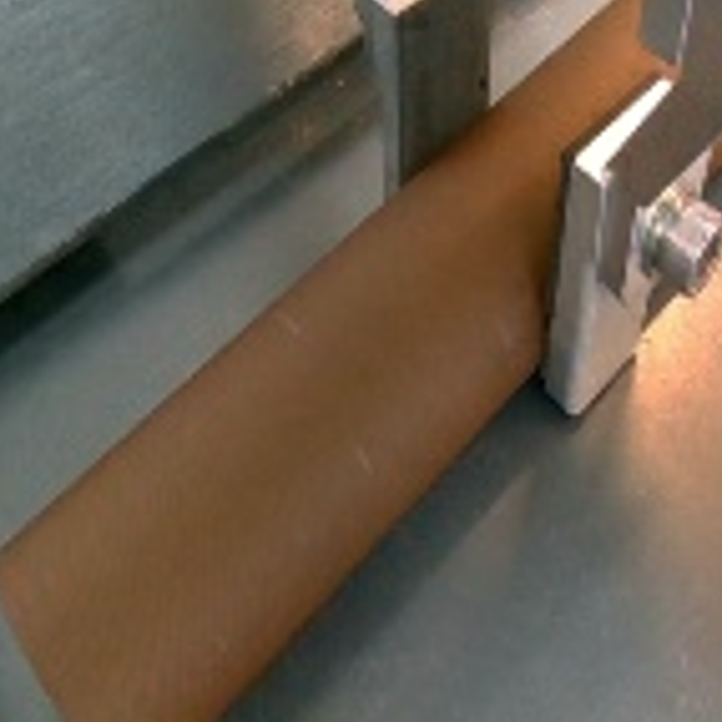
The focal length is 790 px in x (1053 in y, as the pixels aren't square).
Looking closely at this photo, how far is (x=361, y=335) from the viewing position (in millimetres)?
129

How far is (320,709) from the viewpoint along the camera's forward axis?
120mm

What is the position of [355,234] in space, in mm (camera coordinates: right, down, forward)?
(-1, -17, 143)

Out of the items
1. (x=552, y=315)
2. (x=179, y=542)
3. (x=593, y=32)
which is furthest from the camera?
(x=593, y=32)

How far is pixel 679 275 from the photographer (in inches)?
4.63

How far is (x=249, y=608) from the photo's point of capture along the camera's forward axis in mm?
116

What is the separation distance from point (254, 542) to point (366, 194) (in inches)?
2.94

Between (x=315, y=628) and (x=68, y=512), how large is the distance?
3.9cm

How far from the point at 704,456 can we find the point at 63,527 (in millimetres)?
102

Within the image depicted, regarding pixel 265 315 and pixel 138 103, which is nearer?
pixel 265 315

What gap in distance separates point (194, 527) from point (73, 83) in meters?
0.082

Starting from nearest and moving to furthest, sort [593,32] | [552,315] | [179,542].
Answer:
[179,542]
[552,315]
[593,32]

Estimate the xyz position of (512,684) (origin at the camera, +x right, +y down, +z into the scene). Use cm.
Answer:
(2.3, 3.7, 11.7)

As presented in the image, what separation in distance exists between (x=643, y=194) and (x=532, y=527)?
44mm

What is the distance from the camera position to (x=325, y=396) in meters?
0.125

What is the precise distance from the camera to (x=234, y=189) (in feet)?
0.587

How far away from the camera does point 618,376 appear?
140 millimetres

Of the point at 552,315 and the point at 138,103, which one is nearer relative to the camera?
the point at 552,315

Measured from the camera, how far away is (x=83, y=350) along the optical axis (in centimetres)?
16.2

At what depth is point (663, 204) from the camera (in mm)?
119

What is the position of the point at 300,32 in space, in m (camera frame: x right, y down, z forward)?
(-0.013, -0.053, 0.178)

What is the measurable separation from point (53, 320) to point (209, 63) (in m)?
0.050

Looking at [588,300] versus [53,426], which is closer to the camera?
[588,300]
